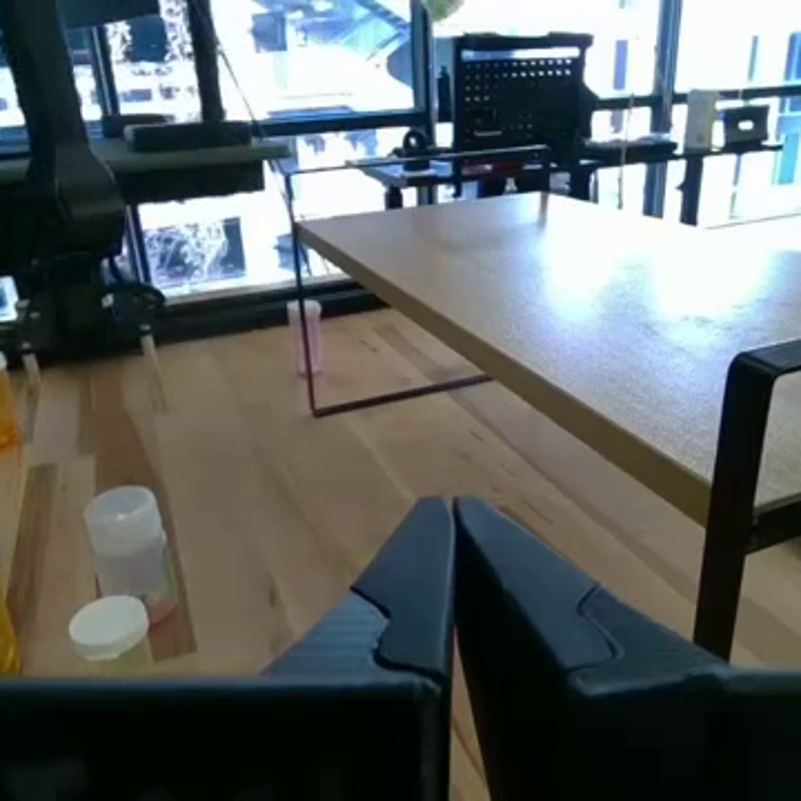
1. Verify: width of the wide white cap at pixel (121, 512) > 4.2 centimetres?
no
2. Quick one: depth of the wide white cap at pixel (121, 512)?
Roughly 0.324 metres.
